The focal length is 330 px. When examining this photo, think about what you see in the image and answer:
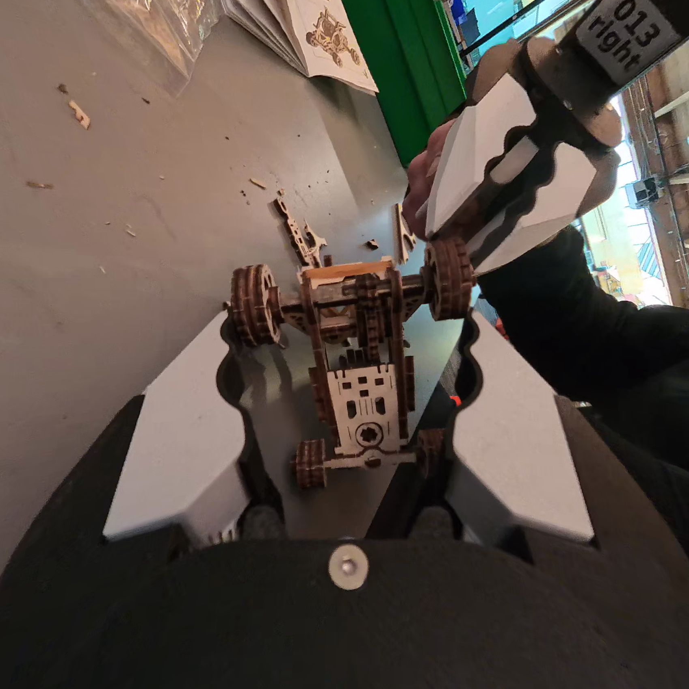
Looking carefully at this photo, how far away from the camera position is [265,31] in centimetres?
23.3

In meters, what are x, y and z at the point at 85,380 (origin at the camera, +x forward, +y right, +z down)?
(0.104, -0.081, 0.011)

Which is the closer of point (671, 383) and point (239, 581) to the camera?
point (239, 581)

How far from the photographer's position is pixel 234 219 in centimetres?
17.3

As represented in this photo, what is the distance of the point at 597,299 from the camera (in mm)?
334

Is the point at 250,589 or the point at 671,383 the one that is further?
the point at 671,383

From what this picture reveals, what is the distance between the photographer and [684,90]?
4.23m

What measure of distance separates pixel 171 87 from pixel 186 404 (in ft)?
0.55

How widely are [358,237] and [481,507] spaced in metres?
0.26

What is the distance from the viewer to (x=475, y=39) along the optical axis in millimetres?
4267

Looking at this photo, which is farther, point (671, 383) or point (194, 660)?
point (671, 383)

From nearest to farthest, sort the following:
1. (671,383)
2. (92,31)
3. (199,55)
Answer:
(92,31)
(199,55)
(671,383)

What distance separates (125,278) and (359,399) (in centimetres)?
10.1

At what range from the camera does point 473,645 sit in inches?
1.65

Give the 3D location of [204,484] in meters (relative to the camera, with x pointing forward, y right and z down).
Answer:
(0.065, -0.027, 0.027)

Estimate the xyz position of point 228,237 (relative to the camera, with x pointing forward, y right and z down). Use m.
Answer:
(0.167, -0.059, -0.054)

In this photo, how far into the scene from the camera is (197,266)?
0.15 metres

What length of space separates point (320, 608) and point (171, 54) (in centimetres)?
22.9

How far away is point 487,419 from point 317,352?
0.07 metres

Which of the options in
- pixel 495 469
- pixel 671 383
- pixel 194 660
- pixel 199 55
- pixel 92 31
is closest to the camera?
pixel 194 660

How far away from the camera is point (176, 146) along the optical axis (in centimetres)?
15.5

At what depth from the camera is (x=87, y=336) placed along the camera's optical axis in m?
0.11

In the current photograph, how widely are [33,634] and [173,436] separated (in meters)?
0.04
